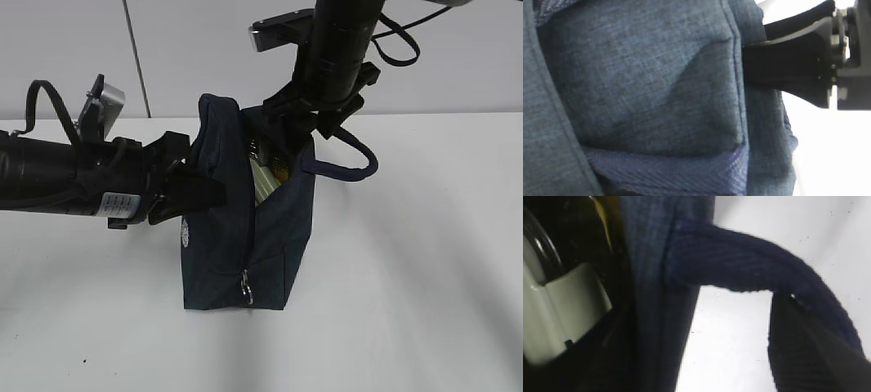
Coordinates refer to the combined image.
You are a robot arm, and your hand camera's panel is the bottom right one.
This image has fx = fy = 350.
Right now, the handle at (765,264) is 0.034 meters from the gripper tips.
